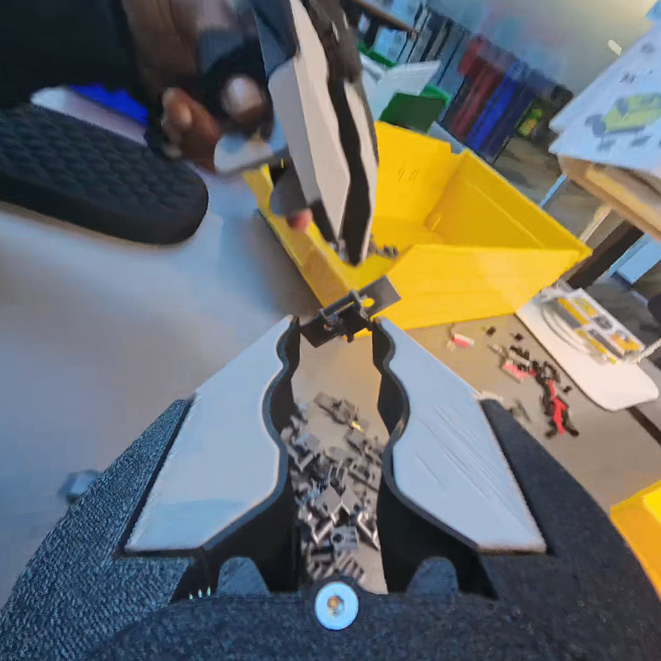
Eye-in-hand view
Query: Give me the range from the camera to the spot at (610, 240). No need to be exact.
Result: About 2210 mm from the camera.
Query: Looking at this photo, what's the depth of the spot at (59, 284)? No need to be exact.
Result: Around 245 mm.
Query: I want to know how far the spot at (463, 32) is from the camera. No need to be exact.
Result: It's about 4689 mm away.
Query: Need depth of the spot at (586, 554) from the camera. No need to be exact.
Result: Somewhere near 58 mm.
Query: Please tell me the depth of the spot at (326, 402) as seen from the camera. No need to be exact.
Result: Depth: 256 mm.
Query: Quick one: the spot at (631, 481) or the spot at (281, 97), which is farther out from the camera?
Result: the spot at (631, 481)
